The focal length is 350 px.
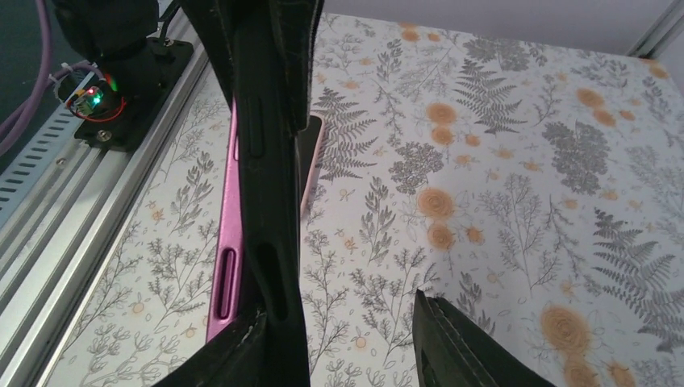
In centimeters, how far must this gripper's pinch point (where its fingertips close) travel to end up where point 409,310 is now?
25.0

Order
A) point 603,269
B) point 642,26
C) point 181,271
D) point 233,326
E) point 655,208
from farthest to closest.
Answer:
1. point 642,26
2. point 655,208
3. point 603,269
4. point 181,271
5. point 233,326

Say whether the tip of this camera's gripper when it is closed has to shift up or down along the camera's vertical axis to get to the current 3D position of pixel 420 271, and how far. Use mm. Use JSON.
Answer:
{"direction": "down", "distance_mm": 41}

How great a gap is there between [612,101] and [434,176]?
1.084ft

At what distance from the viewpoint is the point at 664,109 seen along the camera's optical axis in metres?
0.508

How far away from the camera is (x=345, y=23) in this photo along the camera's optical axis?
1.860ft

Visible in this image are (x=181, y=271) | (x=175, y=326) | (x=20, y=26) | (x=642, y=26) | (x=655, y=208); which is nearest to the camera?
(x=175, y=326)

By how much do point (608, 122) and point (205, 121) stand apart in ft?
1.809

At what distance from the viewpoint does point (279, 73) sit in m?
0.100

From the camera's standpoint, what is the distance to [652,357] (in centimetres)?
31.8

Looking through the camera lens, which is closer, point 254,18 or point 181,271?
point 254,18

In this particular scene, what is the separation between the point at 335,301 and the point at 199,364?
0.274m

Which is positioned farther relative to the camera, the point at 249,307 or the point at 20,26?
the point at 20,26

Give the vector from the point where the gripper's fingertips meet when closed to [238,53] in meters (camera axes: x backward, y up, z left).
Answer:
(0.000, 0.074, 0.031)

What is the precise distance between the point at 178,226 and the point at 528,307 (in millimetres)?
360

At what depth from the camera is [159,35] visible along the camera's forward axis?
1.634 feet

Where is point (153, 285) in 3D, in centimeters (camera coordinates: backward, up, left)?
(-32.3, -8.3, 17.8)

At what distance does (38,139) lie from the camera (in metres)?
0.397

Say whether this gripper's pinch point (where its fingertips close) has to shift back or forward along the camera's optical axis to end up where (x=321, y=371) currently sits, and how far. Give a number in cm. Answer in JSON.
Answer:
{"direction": "forward", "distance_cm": 19.9}

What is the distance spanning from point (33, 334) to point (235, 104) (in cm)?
33.8

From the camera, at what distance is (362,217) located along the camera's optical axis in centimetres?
37.7

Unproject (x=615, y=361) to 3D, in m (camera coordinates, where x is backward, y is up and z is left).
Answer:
(-0.314, -0.151, -0.249)

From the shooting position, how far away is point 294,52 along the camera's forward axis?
10.0 cm

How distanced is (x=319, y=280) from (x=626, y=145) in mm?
451

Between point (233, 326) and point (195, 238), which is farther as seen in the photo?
point (195, 238)

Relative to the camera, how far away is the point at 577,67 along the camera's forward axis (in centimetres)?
54.8

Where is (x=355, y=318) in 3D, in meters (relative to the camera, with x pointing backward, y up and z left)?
(-0.320, -0.112, -0.011)
